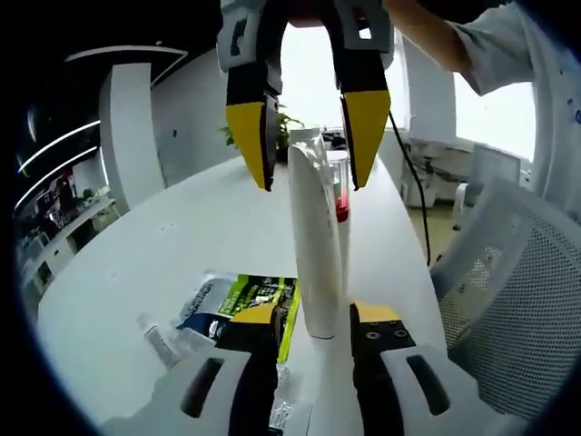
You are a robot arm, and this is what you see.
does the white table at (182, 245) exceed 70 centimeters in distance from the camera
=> No
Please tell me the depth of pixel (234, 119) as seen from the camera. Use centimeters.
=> 7.8
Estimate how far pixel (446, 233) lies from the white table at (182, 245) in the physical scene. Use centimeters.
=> 204.9
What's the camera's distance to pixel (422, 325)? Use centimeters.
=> 16.3
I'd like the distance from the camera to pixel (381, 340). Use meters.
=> 0.065
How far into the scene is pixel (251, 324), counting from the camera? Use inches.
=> 3.1
